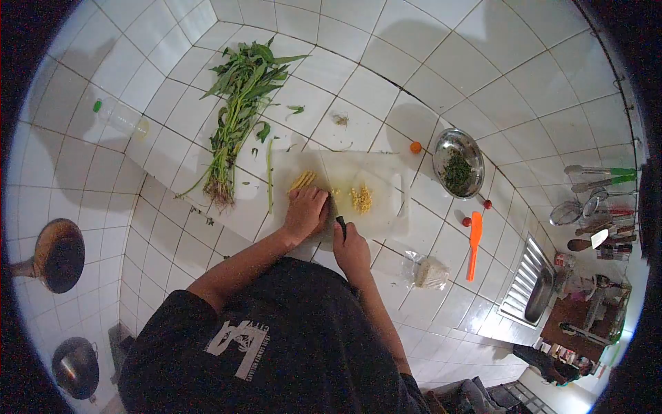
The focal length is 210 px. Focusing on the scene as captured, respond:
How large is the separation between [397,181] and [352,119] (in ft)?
0.692

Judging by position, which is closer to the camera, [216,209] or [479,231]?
[216,209]

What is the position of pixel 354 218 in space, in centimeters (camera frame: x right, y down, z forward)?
(6.2, 1.5, 54.8)

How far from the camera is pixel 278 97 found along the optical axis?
1.714 feet

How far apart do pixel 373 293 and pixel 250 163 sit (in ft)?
1.439

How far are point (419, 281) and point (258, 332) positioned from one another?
494 millimetres

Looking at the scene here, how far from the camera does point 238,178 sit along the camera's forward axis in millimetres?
517

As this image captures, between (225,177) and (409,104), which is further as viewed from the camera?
(409,104)

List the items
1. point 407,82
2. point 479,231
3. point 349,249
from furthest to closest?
1. point 479,231
2. point 407,82
3. point 349,249

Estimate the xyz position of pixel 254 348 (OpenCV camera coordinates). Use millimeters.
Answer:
(-79, 141, 176)

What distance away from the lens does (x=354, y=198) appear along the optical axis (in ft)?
1.797

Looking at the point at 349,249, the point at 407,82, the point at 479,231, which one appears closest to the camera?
the point at 349,249

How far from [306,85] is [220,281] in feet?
1.785

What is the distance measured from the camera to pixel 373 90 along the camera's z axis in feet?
1.817

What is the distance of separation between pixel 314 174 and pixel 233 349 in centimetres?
43.9

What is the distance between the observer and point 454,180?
582mm

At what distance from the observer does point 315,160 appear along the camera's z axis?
533 millimetres

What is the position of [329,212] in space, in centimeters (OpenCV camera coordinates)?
(-0.4, 0.1, 50.4)

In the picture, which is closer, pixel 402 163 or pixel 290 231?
pixel 290 231

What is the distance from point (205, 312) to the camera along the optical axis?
0.269 m

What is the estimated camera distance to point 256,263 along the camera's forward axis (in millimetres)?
386

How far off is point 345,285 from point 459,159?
1.715 feet

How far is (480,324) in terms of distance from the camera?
24.84 inches
